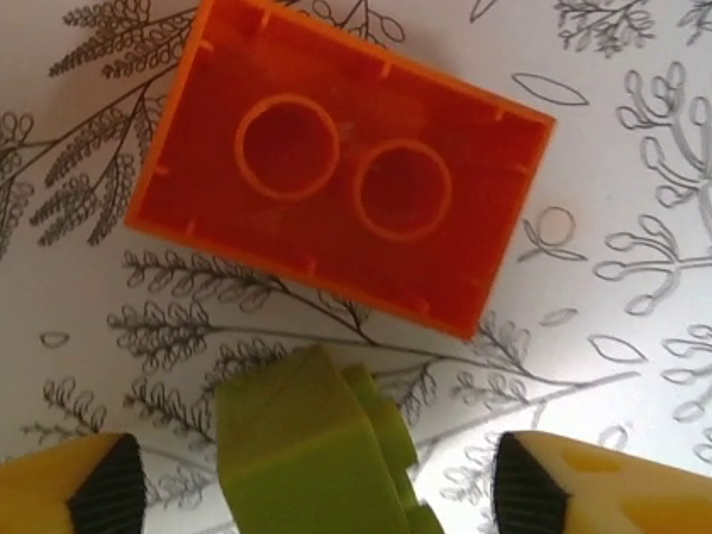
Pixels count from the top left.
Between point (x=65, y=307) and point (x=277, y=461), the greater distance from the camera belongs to point (x=65, y=307).
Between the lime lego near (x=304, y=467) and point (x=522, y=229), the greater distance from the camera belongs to point (x=522, y=229).
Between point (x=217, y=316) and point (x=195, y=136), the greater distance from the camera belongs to point (x=217, y=316).
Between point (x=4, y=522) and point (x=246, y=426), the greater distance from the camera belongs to point (x=246, y=426).
